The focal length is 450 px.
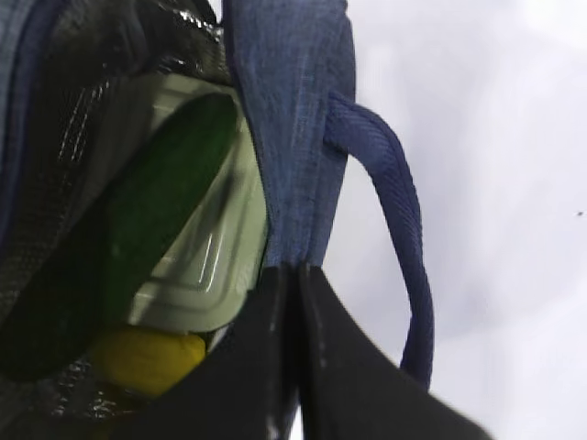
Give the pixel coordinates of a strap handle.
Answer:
(404, 237)

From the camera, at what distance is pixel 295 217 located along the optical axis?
120 millimetres

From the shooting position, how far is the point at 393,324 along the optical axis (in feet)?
1.10

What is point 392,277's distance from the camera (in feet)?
1.11

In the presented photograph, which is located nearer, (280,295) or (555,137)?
(280,295)

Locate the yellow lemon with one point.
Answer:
(147,357)

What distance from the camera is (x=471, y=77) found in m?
0.36

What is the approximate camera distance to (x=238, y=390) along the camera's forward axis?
0.07 metres

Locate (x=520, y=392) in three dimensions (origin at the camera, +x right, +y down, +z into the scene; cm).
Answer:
(16.7, 14.1, 33.8)

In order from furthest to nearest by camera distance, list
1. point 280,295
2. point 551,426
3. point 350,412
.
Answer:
1. point 551,426
2. point 280,295
3. point 350,412

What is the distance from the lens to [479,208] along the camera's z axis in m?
0.35

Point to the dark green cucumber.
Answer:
[156,202]

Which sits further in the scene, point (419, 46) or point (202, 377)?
point (419, 46)

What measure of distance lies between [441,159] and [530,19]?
14.2 cm

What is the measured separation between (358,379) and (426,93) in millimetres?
327

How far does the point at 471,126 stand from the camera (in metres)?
0.36

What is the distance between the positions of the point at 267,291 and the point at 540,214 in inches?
12.75

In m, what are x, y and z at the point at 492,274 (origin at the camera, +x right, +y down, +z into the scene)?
(0.151, 0.055, 0.347)

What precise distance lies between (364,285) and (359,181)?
78 millimetres

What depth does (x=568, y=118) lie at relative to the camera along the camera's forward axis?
0.37 m
